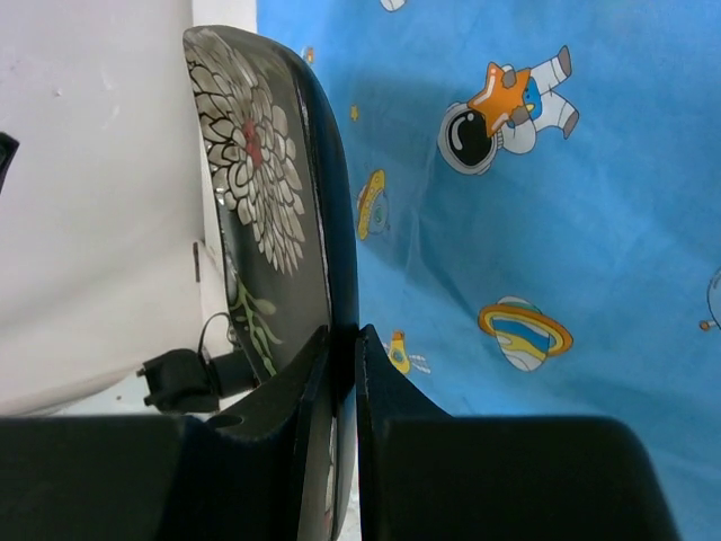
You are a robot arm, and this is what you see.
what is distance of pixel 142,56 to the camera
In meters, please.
0.620 meters
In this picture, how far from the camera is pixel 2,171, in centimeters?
30.7 centimeters
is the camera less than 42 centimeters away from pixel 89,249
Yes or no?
No
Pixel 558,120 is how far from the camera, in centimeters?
18.6 centimeters
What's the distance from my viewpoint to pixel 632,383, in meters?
0.179 meters
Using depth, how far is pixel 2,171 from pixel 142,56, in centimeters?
39.5 centimeters
